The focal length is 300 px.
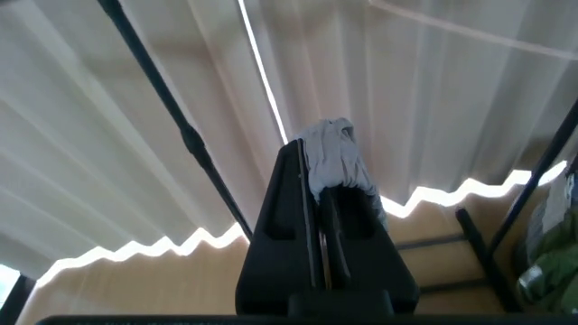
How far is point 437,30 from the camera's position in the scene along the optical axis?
26.56 inches

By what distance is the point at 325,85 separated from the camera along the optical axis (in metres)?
0.772

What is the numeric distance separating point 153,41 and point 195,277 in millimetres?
929

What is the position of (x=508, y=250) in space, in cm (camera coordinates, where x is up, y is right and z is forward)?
(-30.5, 76.9, 97.8)

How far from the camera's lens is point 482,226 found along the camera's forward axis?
3.472ft

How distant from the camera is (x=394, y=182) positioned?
1.087 metres

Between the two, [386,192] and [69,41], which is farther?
[386,192]

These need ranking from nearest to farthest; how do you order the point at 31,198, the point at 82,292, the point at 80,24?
the point at 80,24 < the point at 31,198 < the point at 82,292

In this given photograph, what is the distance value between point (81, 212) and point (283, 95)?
934 millimetres

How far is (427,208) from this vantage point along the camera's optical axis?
1.162 metres

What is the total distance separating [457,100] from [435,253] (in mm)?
559

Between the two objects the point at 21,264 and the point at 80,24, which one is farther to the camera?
the point at 21,264

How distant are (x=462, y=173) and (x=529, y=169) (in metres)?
0.254

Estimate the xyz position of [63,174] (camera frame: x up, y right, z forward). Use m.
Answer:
(-0.044, -0.720, 0.961)

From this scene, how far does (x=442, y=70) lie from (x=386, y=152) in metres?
0.306

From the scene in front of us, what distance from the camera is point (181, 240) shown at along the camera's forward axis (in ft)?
4.216

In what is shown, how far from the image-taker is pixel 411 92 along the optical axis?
0.798m

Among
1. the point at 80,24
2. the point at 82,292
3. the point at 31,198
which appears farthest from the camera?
the point at 82,292

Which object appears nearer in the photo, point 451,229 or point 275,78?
point 275,78

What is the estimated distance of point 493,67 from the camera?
2.452ft

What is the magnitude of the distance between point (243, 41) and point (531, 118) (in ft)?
2.943

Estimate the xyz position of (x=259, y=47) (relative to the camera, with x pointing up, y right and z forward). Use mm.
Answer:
(263, -53, 673)

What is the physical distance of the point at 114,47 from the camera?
655 mm
